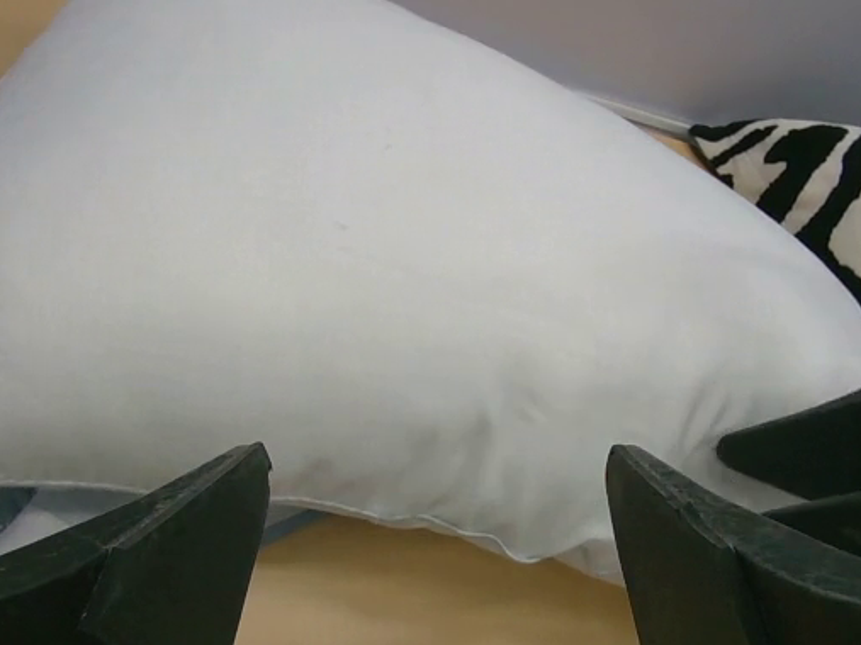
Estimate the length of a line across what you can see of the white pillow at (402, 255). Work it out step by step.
Physical size ≈ 23.8 cm
Edge pixels: (368, 515), (433, 27)
Size in pixels = √((433 − 368)² + (515 − 27)²) = 492 px
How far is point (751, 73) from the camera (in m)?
0.71
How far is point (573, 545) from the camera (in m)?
0.32
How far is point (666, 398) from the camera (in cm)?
30.5
